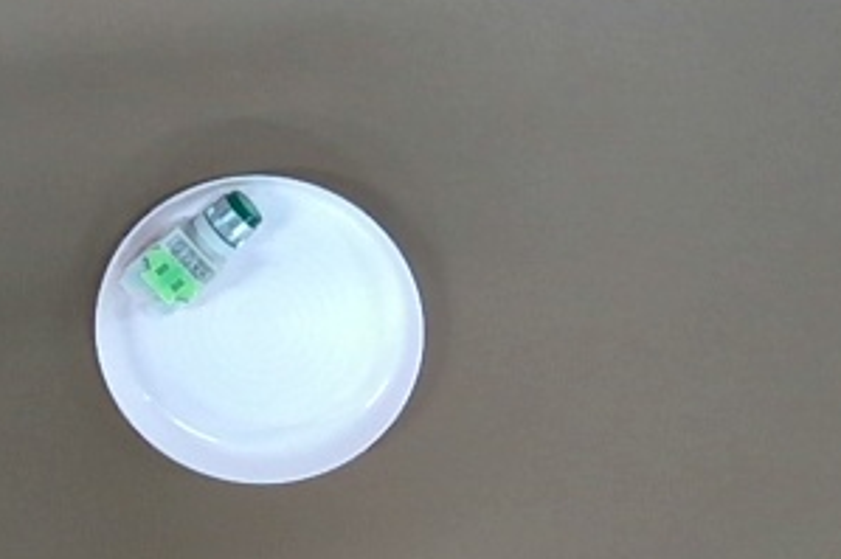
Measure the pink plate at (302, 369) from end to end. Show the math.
Actual span: about 18.5 cm
Edge pixels: (97, 330), (423, 330)
Span in pixels = 423 - 97 = 326 px
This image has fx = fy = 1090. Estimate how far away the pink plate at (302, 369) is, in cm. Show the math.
Distance = focal length * actual span / span in pixels = 1090 * 18.5 / 326 = 61.9 cm
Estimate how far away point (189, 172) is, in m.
0.607
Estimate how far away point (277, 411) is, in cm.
64.0
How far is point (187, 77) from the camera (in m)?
0.593
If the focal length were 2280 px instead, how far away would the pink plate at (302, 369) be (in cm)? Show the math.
Distance = focal length * actual span / span in pixels = 2280 * 18.5 / 326 = 129.4 cm
